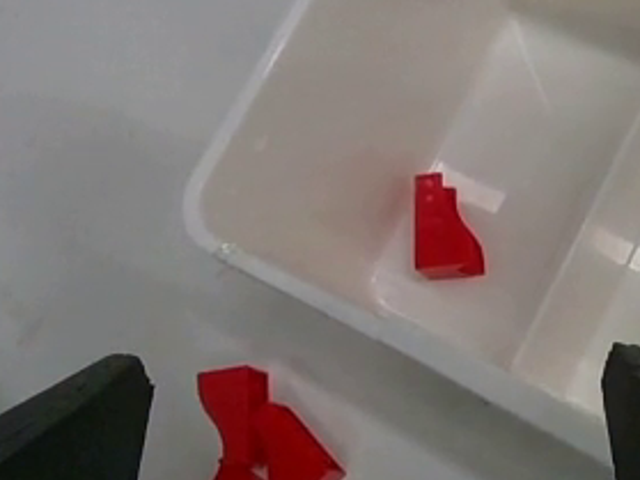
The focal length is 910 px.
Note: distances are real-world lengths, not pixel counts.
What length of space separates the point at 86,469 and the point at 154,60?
0.275 metres

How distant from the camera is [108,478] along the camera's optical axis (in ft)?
0.440

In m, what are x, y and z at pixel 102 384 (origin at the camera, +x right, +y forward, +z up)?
(-0.031, 0.131, -0.020)

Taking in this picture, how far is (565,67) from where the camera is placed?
30.0 centimetres

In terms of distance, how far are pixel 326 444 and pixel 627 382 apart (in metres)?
0.177

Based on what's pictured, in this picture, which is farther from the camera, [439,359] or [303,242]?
[303,242]

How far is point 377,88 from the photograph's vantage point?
272 mm

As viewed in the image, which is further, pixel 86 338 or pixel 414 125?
pixel 86 338

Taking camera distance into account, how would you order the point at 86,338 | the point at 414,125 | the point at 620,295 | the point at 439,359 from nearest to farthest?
1. the point at 439,359
2. the point at 620,295
3. the point at 414,125
4. the point at 86,338

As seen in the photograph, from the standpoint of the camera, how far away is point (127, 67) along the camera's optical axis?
15.02 inches

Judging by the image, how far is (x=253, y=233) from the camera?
247 millimetres

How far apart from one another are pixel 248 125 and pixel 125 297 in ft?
0.438

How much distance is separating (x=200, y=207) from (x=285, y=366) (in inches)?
3.80

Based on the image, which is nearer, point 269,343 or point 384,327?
point 384,327

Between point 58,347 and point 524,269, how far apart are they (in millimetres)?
180

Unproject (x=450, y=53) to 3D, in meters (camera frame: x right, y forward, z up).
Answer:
(0.043, 0.294, 0.061)

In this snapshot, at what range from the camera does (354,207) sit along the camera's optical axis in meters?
0.286

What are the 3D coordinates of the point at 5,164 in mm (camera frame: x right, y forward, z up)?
(-131, 393, 32)

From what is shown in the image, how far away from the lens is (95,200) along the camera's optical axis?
367mm

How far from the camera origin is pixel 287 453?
288 mm

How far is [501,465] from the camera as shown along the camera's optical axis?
272mm

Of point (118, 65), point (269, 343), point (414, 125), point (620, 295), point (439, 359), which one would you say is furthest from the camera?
point (118, 65)

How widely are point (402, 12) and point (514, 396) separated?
13.1cm
